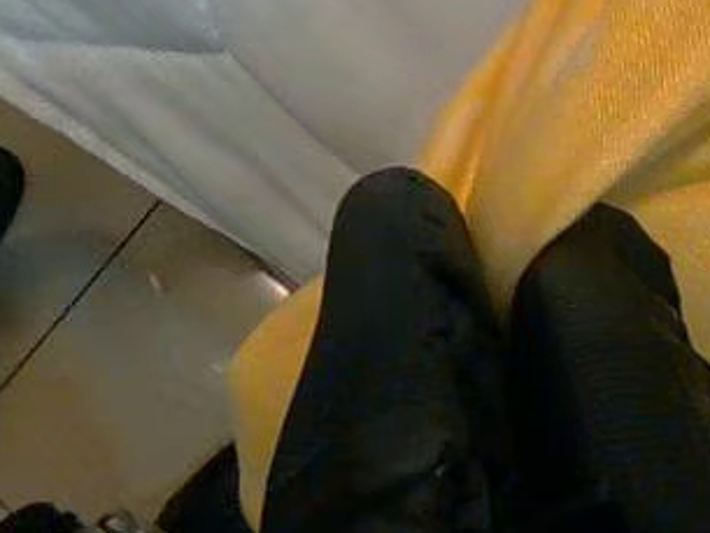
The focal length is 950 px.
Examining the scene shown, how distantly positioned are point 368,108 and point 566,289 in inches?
3.97

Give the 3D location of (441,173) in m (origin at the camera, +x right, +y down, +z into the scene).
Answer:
(0.009, -0.010, 0.098)

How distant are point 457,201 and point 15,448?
0.66m

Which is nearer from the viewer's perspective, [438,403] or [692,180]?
[438,403]

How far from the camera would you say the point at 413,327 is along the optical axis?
0.220 feet

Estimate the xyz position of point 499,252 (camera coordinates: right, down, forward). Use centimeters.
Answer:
(1.2, -0.1, 8.2)

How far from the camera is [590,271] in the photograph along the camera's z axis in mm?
73

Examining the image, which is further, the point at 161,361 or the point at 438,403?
the point at 161,361

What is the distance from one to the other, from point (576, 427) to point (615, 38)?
0.104 ft

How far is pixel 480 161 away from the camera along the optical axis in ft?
0.31

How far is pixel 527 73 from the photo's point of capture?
89 mm

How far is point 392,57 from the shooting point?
0.515ft

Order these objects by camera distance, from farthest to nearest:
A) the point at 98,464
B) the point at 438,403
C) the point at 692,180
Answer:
the point at 98,464, the point at 692,180, the point at 438,403

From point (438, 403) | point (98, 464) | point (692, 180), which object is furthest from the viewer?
point (98, 464)

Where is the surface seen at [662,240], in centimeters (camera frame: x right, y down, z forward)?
(3.2, -0.3, 9.7)

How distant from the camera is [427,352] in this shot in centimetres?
6.5

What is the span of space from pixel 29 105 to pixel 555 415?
182 mm

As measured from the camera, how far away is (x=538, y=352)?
71 millimetres

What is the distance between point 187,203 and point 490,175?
0.469 ft

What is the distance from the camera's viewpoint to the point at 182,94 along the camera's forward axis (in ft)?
0.66

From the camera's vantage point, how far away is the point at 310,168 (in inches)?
7.52
